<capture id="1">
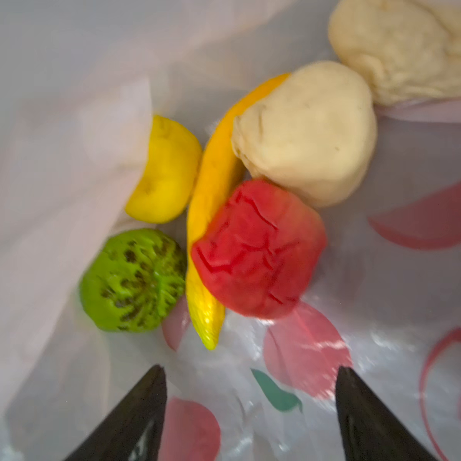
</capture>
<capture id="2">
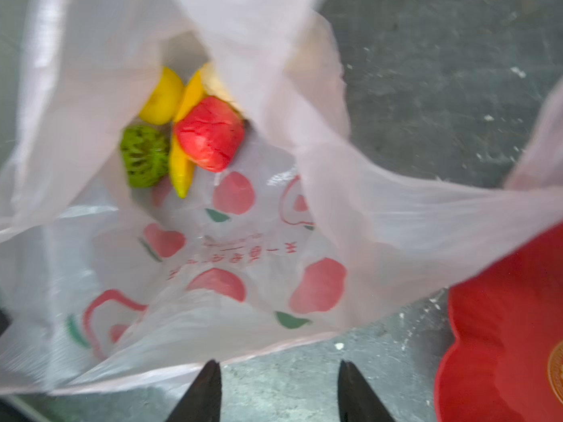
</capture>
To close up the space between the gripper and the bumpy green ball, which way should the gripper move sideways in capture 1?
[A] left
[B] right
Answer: [A]
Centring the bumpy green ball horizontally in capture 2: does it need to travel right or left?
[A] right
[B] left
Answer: [A]
